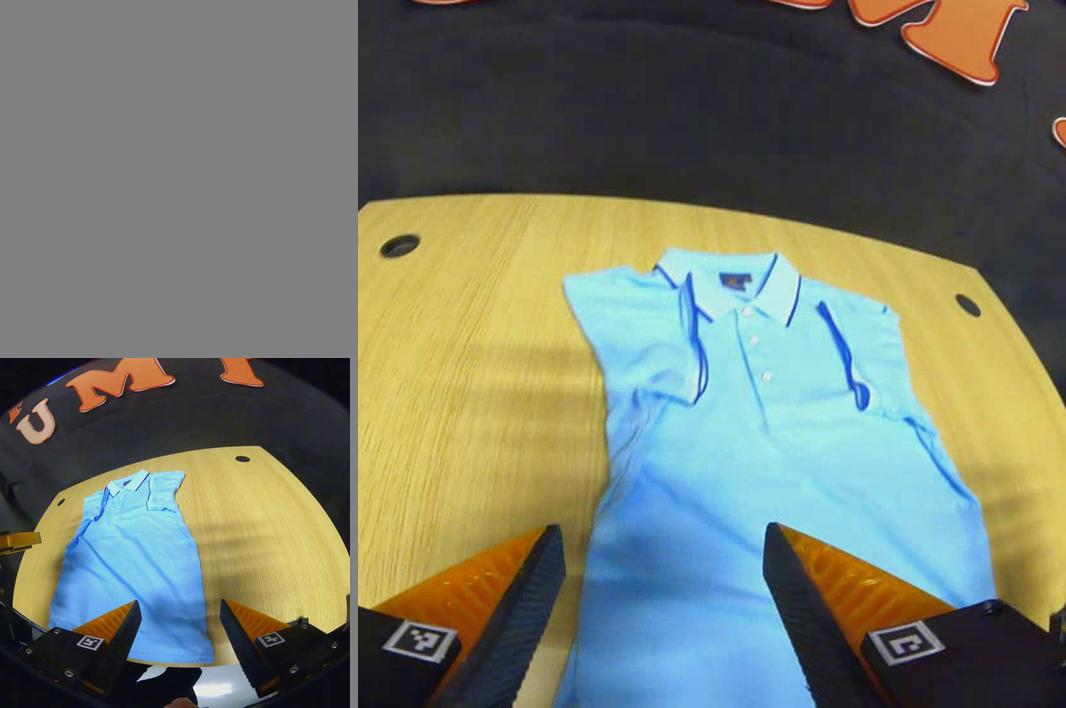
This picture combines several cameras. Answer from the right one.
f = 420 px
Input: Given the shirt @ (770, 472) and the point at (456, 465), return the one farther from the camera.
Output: The shirt @ (770, 472), I'd say.
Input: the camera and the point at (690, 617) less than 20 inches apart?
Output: Yes.
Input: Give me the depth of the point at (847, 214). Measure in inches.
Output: Somewhere near 24.4 inches.
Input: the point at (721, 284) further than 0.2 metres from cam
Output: Yes.
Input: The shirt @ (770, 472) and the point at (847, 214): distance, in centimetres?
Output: It's about 51.3 centimetres.
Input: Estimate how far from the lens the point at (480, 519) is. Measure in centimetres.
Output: That's 23.4 centimetres.
